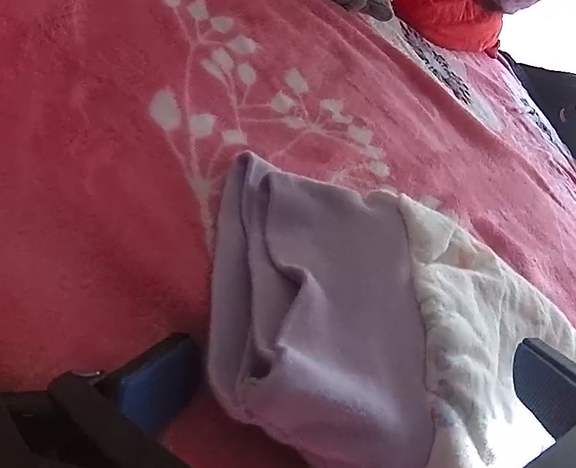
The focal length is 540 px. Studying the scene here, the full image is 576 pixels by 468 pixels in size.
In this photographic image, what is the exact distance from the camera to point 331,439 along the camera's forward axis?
0.417 feet

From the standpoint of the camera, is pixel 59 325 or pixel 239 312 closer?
pixel 59 325

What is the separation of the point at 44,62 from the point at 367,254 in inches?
4.95

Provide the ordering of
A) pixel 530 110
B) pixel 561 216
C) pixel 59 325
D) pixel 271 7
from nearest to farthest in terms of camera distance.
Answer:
1. pixel 59 325
2. pixel 271 7
3. pixel 561 216
4. pixel 530 110

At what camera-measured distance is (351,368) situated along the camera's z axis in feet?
0.457

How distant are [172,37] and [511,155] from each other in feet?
1.265

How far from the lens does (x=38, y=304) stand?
11.9 centimetres

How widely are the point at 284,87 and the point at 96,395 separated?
20.1cm

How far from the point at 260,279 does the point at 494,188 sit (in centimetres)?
30.8

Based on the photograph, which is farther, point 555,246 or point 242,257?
point 555,246

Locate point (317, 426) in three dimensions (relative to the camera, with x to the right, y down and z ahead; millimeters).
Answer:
(6, 48, 126)

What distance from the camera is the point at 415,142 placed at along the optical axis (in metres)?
0.332

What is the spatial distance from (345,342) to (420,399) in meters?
0.026

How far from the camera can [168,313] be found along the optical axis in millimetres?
145

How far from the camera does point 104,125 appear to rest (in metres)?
0.163

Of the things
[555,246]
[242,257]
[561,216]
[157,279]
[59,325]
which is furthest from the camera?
[561,216]

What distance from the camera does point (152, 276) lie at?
0.486 feet

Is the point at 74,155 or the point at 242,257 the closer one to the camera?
the point at 74,155

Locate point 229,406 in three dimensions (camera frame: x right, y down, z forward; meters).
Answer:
(-0.016, 0.044, 0.130)

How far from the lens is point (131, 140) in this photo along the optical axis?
0.552ft

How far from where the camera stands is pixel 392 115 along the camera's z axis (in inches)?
12.96

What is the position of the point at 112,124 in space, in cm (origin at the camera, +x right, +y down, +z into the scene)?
(-5.8, -3.5, 16.6)

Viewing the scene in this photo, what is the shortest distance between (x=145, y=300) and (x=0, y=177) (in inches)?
2.05
